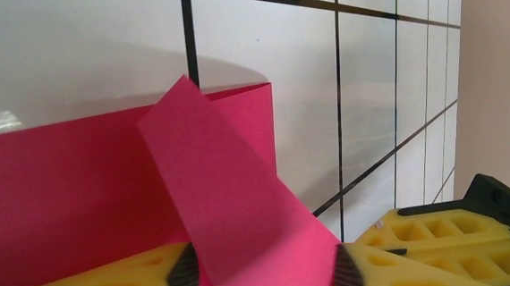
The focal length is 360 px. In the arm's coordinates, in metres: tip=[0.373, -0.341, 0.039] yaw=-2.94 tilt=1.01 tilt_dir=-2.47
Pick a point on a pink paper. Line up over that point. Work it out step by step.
Pink paper: pixel (266, 253)
Going straight down, the gripper lands at: (263, 257)
Error right in the picture ≈ 0.000 m
Error up in the picture ≈ 0.001 m
Picture right, in the arm's axes = (cos(yaw), sin(yaw)) = (cos(-2.94), sin(-2.94)) = (-0.980, -0.200)
Picture up, in the arm's axes = (-sin(yaw), cos(yaw)) = (0.200, -0.980)
Move = error right × picture right + error up × picture up = 0.000 × (-0.980, -0.200) + 0.001 × (0.200, -0.980) = (0.000, -0.001) m
Goal = tip + move = (0.373, -0.341) + (0.000, -0.001) = (0.373, -0.342) m
Distance to move = √(0.000² + (-0.001)²) = 0.001 m
Lined up before moving (within 0.02 m)? 0.001 < 0.02, so yes
